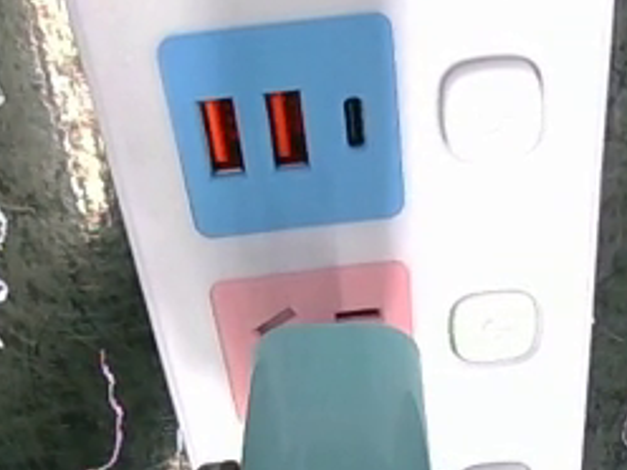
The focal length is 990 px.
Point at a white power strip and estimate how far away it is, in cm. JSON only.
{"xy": [347, 51], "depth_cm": 14.3}
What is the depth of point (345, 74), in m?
0.145
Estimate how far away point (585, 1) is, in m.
0.141
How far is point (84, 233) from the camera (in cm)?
19.3
